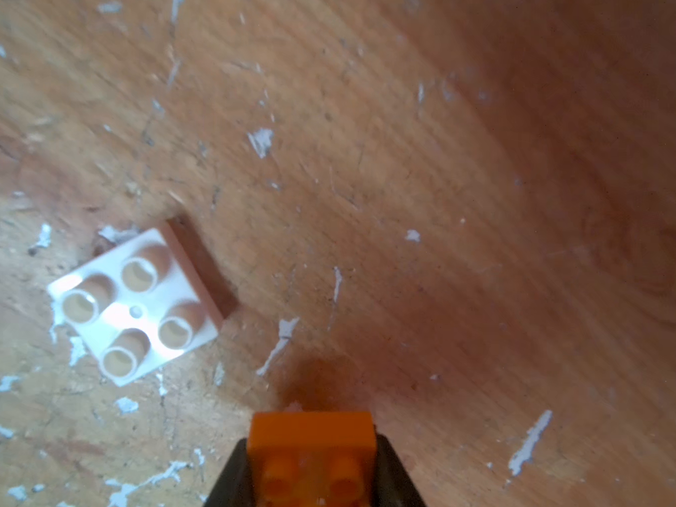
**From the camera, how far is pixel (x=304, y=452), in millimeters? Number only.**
80

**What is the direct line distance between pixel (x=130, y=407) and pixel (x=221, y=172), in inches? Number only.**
2.9

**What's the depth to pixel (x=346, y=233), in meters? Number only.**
0.101

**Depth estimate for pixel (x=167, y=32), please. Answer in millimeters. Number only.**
81

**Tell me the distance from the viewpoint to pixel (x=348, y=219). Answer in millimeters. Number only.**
100

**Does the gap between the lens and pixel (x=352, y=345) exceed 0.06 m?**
yes

